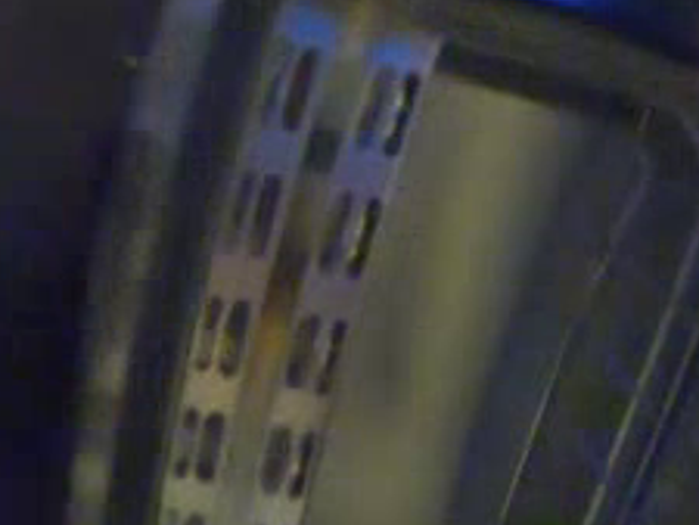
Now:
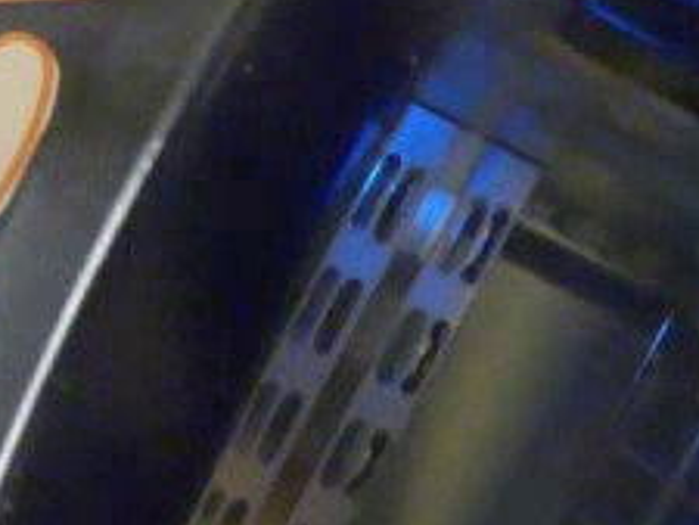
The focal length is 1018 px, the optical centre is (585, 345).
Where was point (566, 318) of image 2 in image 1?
[542, 129]
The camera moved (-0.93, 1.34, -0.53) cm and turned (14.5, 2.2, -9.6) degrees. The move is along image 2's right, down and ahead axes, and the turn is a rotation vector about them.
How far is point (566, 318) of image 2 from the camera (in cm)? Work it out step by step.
Same point in image 1: (542, 129)
Lens distortion: too large to triangulate
Estimated depth ≈ 26.0 cm
